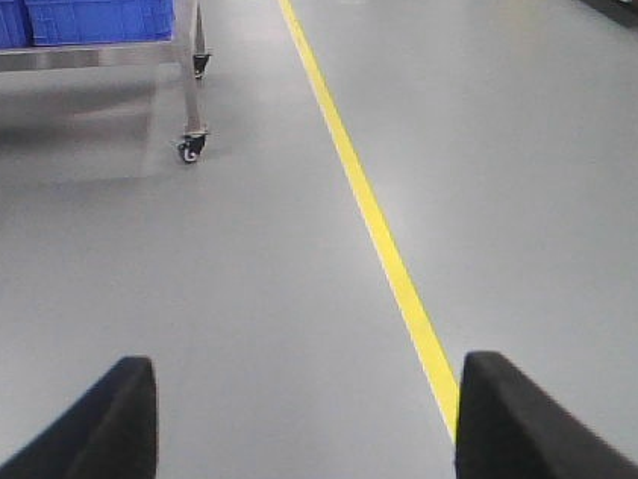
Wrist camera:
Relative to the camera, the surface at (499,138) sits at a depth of 2.427 m.
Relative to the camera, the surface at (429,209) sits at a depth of 2.072 m.
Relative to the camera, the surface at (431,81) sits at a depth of 2.858 m.
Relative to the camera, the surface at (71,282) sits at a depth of 1.834 m.
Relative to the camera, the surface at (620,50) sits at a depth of 3.065 m.
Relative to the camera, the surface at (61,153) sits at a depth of 2.424 m.
